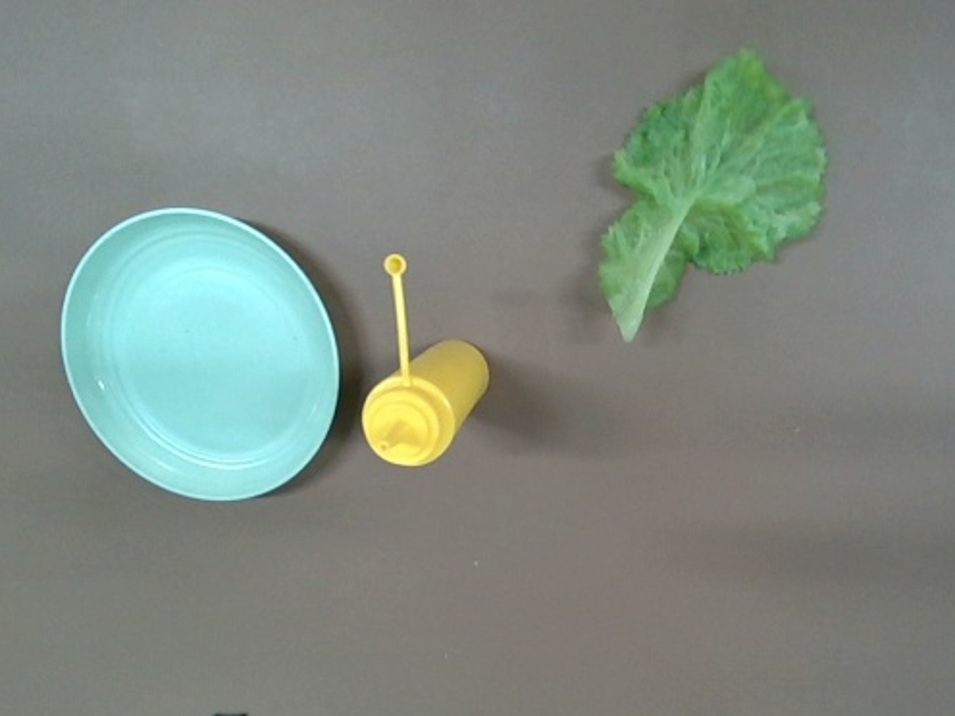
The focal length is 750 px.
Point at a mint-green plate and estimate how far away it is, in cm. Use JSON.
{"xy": [201, 360], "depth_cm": 52.4}
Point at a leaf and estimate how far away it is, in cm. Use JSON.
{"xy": [722, 162], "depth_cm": 43.7}
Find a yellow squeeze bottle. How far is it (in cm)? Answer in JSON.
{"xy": [414, 412], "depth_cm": 36.5}
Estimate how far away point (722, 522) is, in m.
0.518
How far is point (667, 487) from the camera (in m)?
0.516
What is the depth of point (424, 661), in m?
0.579
